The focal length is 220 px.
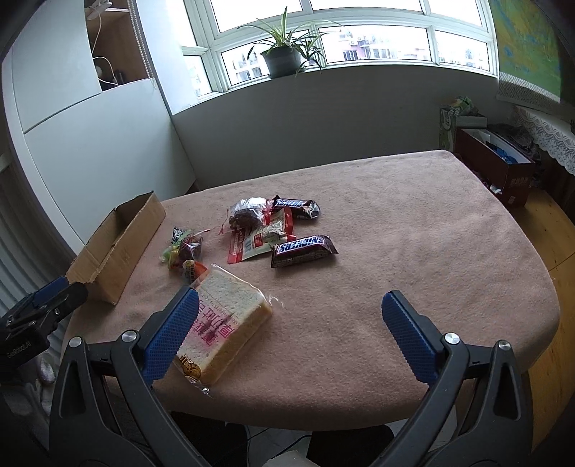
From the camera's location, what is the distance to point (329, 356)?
0.168 meters

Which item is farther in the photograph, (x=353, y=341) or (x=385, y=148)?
(x=385, y=148)

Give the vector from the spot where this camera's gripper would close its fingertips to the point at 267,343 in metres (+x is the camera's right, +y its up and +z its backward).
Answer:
(-0.021, -0.075, -0.061)

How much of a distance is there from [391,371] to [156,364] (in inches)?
6.73

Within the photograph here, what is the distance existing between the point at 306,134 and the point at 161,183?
0.580m

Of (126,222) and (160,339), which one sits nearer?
(160,339)

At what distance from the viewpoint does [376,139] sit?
79.7cm

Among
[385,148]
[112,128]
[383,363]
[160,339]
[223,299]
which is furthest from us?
[385,148]

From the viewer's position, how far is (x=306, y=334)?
7.48 inches

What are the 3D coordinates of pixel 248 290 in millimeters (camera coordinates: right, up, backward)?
(-40, -62, -210)

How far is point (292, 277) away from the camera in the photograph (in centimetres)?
24.5

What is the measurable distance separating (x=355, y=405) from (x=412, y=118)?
94.1 centimetres

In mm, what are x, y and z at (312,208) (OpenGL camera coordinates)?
(35, 27, -324)

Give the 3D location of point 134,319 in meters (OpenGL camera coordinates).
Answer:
(-0.219, -0.132, -0.238)

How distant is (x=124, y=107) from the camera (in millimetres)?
498

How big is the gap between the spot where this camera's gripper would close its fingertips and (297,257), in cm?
12.4

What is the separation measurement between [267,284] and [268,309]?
4.4 cm

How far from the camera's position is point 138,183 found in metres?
0.587

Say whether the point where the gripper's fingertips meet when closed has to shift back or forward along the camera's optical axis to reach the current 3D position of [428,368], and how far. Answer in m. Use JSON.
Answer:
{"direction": "back", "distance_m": 0.073}

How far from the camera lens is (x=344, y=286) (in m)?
0.219

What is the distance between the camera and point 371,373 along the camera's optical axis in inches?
5.68

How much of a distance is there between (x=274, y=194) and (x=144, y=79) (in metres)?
0.750

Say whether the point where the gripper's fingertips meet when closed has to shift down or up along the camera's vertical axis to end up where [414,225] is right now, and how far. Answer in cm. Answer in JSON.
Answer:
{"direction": "up", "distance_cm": 3.8}

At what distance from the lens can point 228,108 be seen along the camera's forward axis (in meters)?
0.744

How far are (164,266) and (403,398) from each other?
14.22 inches

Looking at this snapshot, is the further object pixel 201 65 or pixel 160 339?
pixel 201 65

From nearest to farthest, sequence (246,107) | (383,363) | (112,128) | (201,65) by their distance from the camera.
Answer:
1. (383,363)
2. (112,128)
3. (246,107)
4. (201,65)
